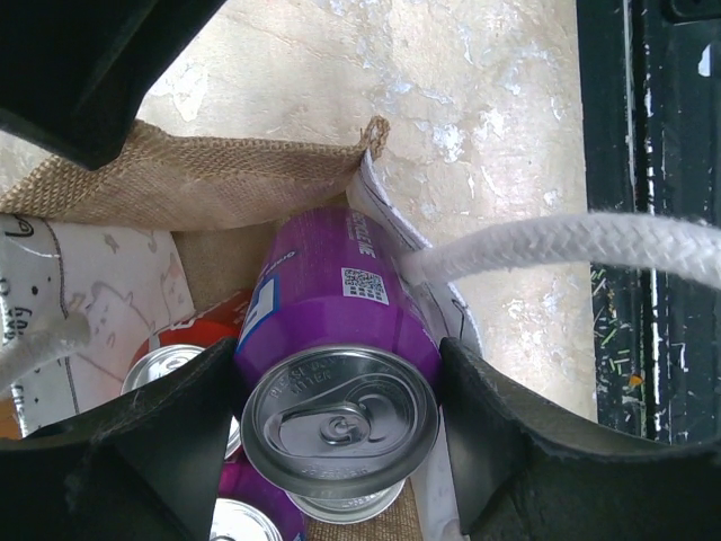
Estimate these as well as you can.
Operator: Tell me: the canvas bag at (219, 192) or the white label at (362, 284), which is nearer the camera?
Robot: The white label
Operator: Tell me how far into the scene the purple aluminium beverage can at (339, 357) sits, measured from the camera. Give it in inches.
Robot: 4.4 in
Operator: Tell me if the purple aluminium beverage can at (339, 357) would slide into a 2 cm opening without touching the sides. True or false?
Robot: False
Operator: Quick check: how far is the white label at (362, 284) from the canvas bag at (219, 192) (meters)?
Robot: 0.080 m
